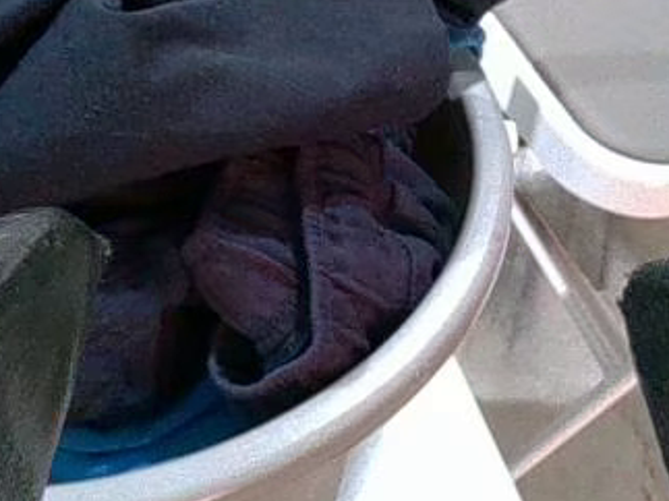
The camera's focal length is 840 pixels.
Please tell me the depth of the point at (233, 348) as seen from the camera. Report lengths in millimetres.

228 millimetres.

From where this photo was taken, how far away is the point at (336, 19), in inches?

9.5 inches.

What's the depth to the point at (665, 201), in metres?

0.554 metres.

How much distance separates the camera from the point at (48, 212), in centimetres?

9.6 centimetres.

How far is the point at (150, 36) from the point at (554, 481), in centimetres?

76.6 centimetres.

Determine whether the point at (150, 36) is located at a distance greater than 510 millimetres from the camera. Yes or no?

No.

